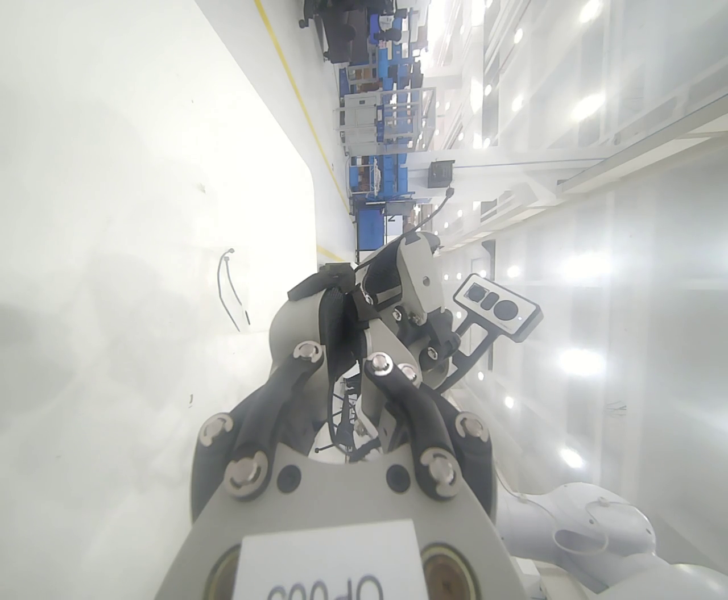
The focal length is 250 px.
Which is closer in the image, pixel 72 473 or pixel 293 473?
pixel 293 473

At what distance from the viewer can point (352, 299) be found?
136 mm

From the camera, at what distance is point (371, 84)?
14.904 ft

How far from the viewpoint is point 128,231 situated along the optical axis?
0.184 meters

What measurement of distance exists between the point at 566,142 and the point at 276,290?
564.2 cm

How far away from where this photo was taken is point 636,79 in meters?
3.184

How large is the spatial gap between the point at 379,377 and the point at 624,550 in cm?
58.8

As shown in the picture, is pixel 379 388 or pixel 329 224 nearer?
pixel 379 388

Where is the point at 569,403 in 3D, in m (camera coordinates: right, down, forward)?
(3.656, 1.764, 4.243)

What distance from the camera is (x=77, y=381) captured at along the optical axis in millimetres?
151

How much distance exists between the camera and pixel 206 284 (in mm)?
266

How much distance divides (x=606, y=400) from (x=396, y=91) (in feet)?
19.700

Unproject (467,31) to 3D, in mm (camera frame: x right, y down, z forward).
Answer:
(2228, -5081, 4834)

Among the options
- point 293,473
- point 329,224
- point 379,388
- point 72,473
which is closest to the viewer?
point 293,473

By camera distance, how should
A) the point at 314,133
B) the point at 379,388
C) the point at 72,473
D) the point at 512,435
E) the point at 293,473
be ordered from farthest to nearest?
the point at 512,435 → the point at 314,133 → the point at 72,473 → the point at 379,388 → the point at 293,473

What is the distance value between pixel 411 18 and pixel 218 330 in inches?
208.40

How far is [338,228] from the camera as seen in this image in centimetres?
453.2

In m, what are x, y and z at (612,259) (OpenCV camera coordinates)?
(3.989, -0.582, 3.857)

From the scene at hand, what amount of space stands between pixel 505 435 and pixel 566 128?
570.0cm

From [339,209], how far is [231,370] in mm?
4728

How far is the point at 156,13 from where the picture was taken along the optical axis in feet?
0.699

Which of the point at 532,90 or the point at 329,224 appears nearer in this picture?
the point at 329,224

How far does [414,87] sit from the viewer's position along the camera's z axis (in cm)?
445.1
